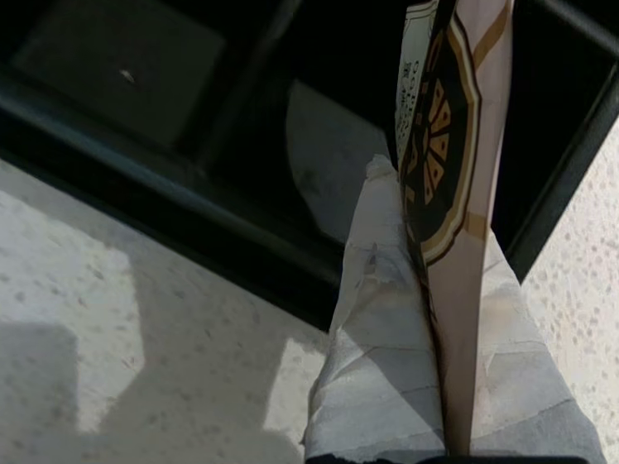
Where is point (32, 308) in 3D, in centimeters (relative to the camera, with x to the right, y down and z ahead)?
(-9.0, 2.5, 18.8)

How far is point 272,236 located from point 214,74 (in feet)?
0.27

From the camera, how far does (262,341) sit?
0.634 feet

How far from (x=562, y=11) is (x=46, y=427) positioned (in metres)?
0.20

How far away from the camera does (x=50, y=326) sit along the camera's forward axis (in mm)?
188

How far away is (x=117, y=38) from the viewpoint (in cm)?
19.4

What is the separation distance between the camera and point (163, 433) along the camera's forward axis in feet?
0.61

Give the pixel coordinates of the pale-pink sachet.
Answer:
[454, 98]

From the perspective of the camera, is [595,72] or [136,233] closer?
[595,72]

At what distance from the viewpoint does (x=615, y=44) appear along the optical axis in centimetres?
12.6

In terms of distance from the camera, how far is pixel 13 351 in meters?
0.19

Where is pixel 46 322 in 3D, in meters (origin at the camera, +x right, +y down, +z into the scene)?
(-0.086, 0.030, 0.188)

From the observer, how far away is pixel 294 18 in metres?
0.14

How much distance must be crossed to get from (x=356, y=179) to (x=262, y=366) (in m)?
0.07

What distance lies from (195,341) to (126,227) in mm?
46

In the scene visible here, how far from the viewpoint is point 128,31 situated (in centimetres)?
19.4

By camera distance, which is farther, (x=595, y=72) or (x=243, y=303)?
(x=243, y=303)
